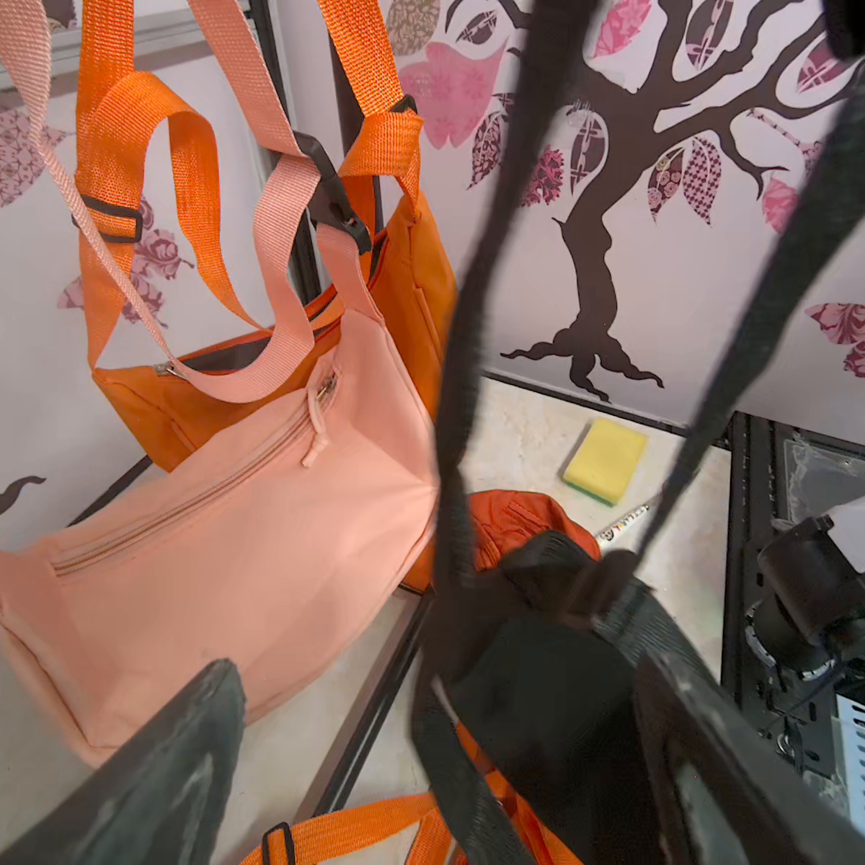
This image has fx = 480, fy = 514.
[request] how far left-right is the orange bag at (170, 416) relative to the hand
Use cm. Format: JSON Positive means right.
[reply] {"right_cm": -17.4}
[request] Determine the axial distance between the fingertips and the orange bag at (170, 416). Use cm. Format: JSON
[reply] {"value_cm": 22.5}
